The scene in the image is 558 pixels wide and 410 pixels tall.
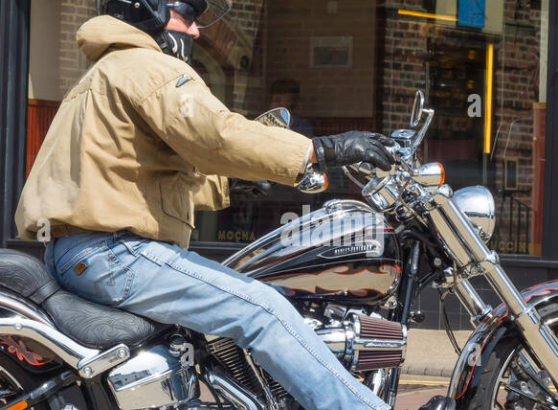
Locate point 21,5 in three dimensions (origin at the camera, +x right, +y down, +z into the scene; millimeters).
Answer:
(-2512, -1946, 17890)

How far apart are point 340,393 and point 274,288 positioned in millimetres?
401

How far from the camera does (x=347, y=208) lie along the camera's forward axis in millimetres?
5816

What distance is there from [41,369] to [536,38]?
1076 cm

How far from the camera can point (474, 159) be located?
52.7 ft

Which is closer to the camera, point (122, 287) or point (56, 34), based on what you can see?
point (122, 287)

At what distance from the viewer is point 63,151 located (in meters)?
5.76

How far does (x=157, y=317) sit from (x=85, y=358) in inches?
10.2

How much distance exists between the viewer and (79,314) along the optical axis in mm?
5652

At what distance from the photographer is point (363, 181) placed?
19.3ft

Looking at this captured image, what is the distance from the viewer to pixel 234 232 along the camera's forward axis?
55.9 ft

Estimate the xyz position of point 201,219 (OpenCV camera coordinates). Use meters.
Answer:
(-0.74, 0.14, 17.35)

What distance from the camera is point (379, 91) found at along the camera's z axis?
16.5 meters

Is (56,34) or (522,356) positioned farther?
(56,34)

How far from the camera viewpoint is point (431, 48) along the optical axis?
16.3m

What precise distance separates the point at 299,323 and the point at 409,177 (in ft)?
2.02

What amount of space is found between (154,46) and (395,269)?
105 cm

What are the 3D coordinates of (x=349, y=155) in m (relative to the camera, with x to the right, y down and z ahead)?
(0.22, -0.15, 5.62)

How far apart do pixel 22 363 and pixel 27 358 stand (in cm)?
2

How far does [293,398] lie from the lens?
18.8ft
